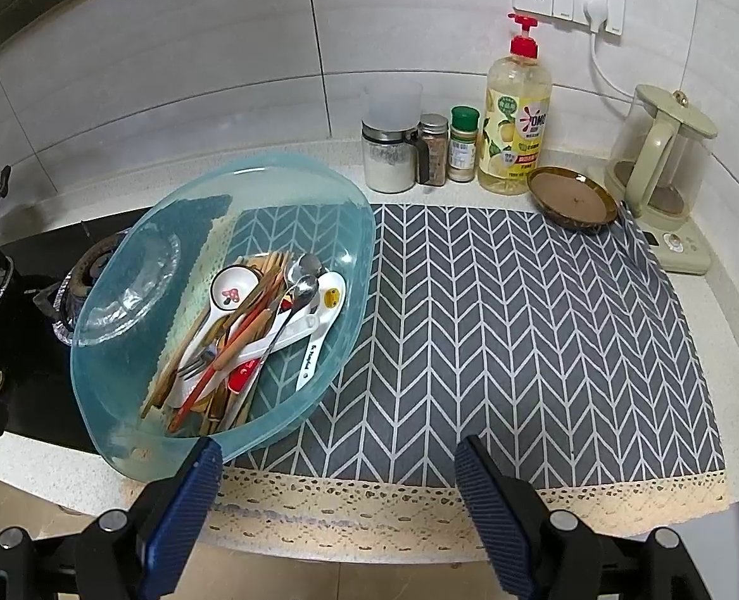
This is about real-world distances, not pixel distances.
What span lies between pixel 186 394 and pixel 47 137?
63.5 cm

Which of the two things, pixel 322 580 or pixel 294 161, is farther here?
pixel 322 580

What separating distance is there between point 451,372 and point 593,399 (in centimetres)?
14.9

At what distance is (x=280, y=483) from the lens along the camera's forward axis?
0.29 metres

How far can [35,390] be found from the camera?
352 mm

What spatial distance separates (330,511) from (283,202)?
0.39 metres

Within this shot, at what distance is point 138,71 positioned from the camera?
1.485ft

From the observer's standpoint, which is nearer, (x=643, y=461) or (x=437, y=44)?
(x=643, y=461)

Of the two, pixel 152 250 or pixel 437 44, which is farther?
pixel 437 44

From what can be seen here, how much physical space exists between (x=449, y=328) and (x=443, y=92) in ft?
1.18

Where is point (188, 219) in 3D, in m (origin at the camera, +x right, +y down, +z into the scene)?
(-0.228, -0.107, 0.452)

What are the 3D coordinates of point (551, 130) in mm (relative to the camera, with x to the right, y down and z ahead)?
(293, -278, 533)

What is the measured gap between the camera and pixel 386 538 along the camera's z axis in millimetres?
259

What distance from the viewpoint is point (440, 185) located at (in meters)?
0.55

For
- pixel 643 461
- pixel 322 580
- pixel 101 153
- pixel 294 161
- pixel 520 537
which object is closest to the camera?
pixel 520 537

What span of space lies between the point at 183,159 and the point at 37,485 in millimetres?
550

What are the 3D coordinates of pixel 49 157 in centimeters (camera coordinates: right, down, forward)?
(-61.9, -30.8, 53.6)

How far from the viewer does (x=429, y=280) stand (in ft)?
1.41

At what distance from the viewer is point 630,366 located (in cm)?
34.8

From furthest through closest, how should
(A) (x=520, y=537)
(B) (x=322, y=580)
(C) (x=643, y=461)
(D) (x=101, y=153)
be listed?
(B) (x=322, y=580) > (D) (x=101, y=153) > (C) (x=643, y=461) > (A) (x=520, y=537)

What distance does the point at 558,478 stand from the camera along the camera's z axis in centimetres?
28.4

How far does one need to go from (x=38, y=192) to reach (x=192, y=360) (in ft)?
2.24

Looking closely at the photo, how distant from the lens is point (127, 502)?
0.27 meters
